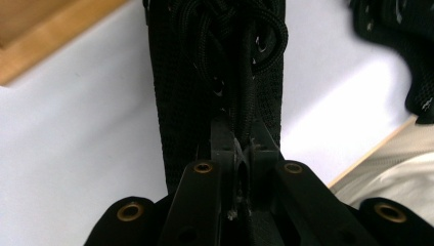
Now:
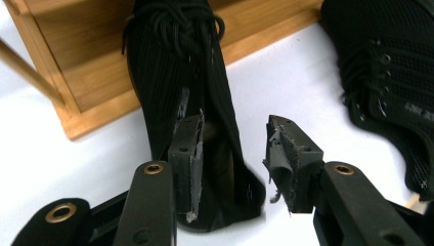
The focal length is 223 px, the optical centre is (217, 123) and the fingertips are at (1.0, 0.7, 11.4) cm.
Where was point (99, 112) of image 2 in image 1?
[26, 46]
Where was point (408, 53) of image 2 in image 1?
out of view
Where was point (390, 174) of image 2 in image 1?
[389, 95]
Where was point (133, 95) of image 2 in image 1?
[65, 18]
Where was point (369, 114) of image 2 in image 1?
[379, 20]
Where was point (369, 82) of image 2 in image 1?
out of view
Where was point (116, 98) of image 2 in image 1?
[43, 24]
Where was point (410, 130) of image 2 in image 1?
[429, 40]
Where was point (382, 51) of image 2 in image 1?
out of view
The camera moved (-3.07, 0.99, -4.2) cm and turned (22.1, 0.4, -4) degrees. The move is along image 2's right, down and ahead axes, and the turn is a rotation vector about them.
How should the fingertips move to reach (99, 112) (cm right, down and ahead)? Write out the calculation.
Same point in image 1: (26, 46)
Lens distortion: small
With the camera's turn undone = (26, 46) rotated by (-22.1, -0.4, 4) degrees = (38, 122)
Shift in x = 38 - 99 = -61 px
Pixels from centre = 38 - 217 = -179 px
Depth = (focal length · move right - pixels from centre · move ahead) / shift = (223 · (-3.07) - (-179) · (-4.2)) / (-61) = (-684.61 - 751.8) / (-61) = -1436.41 / (-61) = 23.5 cm
Right of the camera = (x - centre x) · depth / focal length = (99 - 217) · 23.5 / 223 = -12.4 cm
Down from the camera = (y - centre y) · depth / focal length = (112 - 123) · 23.5 / 223 = -1.2 cm
Offset = (right, down, depth) - fingertips = (-12.4, -1.2, 23.5) - (1.0, 0.7, 11.4) = (-13.4, -1.9, 12.1) cm
Between the fingers? no
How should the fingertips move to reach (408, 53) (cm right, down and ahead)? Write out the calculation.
Same point in image 1: out of view, so can't triangulate
Depth ≈ 23.3 cm
Right of the camera ≈ 20.3 cm
Down from the camera ≈ -7.3 cm
Offset = (right, down, depth) - fingertips = (20.3, -7.3, 23.3) - (1.0, 0.7, 11.4) = (19.3, -8.0, 11.9) cm
Between the fingers? no
